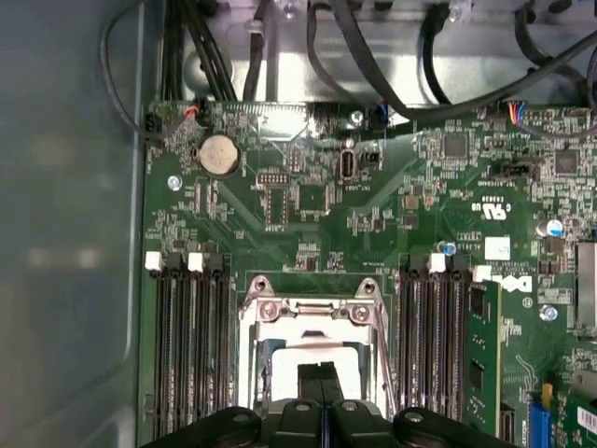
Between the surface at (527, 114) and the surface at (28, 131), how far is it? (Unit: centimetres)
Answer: That's roughly 22.2 cm.
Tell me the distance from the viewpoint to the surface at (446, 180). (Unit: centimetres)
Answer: Roughly 19.2 cm from the viewpoint.
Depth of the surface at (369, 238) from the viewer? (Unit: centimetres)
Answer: I'd estimate 19.2 cm.
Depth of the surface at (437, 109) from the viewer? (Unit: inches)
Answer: It's roughly 7.3 in from the lens.
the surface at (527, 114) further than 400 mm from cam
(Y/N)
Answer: N
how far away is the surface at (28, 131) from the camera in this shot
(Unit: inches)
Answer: Maybe 4.6 in.
